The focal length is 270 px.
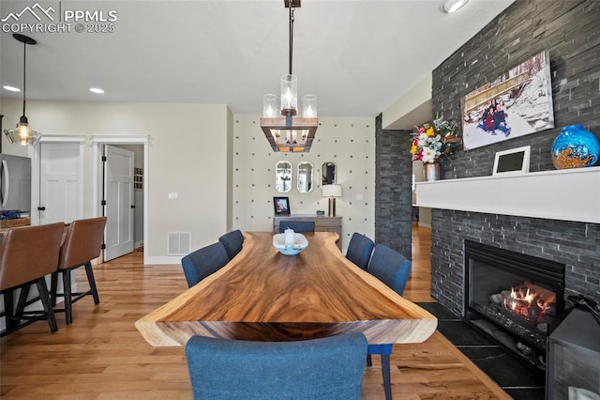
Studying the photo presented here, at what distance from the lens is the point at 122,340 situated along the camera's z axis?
2.29 metres

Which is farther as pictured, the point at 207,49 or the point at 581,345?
the point at 207,49

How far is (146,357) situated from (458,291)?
9.41 ft

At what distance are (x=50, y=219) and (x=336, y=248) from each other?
5220 mm

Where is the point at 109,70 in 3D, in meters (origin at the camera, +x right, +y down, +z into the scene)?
(-2.39, -1.62, 3.40)

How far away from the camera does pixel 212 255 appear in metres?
1.73

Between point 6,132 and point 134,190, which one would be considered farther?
point 134,190

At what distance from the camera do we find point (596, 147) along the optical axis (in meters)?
1.45

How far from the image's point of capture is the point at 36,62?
10.5 ft

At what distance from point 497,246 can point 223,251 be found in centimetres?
222

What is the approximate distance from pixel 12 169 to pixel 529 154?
6491 millimetres

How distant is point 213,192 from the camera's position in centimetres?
470

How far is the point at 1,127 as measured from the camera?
439 centimetres

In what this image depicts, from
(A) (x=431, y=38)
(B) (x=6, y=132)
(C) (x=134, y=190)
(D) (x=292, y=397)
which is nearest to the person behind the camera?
(D) (x=292, y=397)

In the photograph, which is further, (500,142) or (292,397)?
(500,142)

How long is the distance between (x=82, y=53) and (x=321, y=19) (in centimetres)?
268

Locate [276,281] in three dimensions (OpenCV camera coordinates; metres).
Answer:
(-0.12, 0.41, 1.37)

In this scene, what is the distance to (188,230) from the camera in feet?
15.4

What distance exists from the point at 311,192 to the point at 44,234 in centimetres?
391

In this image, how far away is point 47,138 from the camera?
4.56m

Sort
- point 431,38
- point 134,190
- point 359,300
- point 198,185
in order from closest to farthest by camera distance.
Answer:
point 359,300, point 431,38, point 198,185, point 134,190

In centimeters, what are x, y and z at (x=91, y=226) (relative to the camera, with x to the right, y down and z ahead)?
(-213, 27, 276)

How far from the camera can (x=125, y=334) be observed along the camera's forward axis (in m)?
2.38
